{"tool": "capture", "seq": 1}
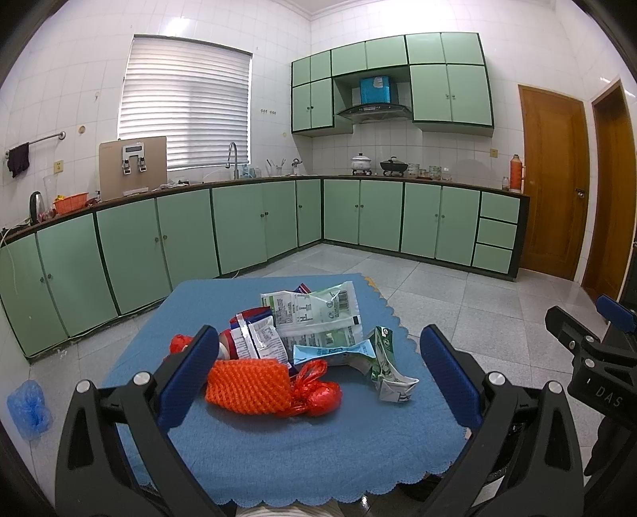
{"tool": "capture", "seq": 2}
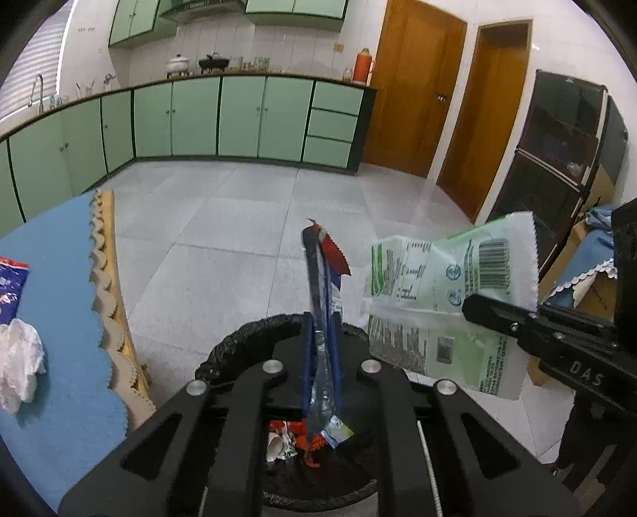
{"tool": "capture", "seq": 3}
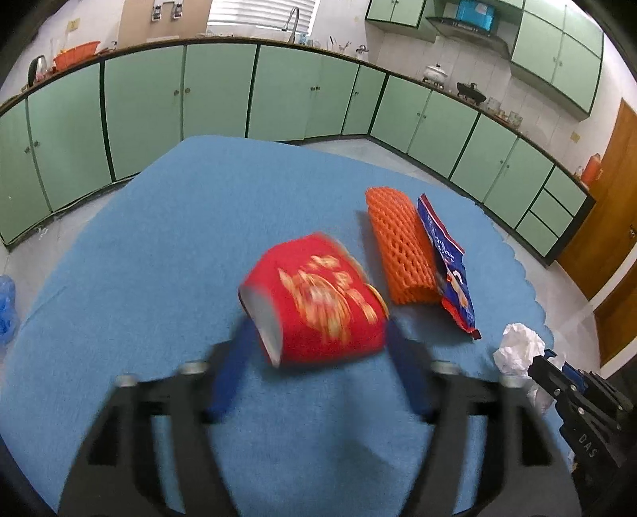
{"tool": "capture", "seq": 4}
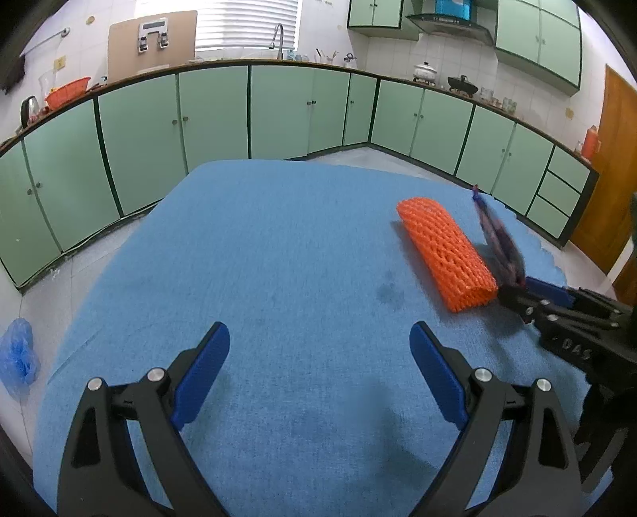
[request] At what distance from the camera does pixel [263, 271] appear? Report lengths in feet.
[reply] 0.6 feet
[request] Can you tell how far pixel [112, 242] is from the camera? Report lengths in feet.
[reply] 3.0 feet
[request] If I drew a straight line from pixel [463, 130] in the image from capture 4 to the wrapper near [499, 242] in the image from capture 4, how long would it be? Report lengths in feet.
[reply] 6.5 feet
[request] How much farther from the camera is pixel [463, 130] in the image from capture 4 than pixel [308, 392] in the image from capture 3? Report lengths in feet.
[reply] 4.6 feet
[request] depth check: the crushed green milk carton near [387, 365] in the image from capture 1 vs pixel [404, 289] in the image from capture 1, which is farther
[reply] pixel [404, 289] in the image from capture 1
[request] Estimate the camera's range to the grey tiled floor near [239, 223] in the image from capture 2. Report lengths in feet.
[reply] 3.8 feet
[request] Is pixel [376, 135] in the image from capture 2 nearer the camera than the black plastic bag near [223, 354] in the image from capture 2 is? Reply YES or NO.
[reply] NO
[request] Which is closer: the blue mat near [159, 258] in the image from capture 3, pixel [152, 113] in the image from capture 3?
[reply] the blue mat near [159, 258] in the image from capture 3
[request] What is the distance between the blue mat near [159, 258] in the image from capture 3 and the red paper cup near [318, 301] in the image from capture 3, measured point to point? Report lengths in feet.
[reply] 0.5 feet
